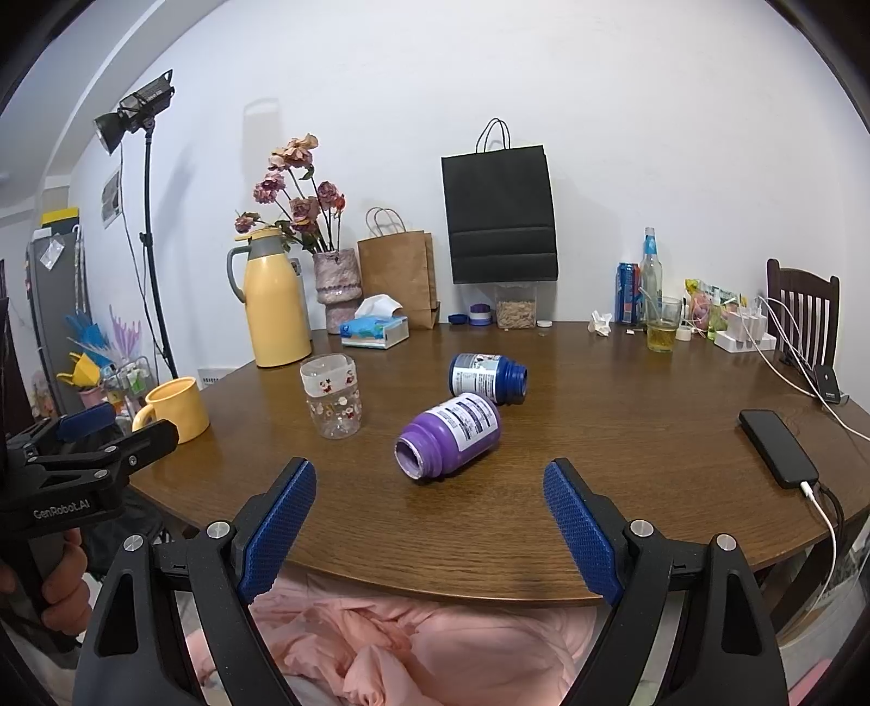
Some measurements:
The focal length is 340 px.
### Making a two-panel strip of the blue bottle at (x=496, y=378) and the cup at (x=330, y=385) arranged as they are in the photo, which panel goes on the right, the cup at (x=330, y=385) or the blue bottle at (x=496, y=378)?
The blue bottle

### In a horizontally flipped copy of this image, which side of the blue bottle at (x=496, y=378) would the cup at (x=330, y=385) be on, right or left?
Right

